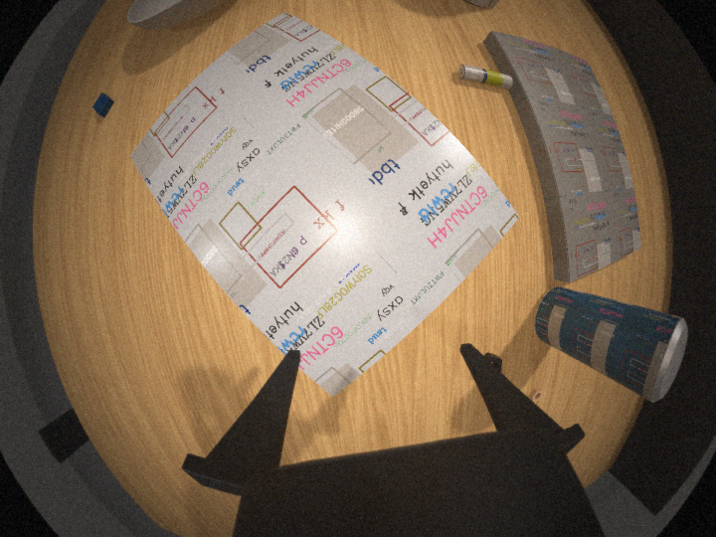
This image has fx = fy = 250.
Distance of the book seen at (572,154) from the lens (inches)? The depth is 5.8 inches.
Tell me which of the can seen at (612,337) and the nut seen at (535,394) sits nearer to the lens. Closer: the can
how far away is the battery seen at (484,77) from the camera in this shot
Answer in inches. That's 5.8 inches.
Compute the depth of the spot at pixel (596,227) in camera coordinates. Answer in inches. Depth: 6.1 inches.
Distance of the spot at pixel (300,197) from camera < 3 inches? No
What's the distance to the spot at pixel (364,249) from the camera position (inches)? The depth is 6.7 inches.
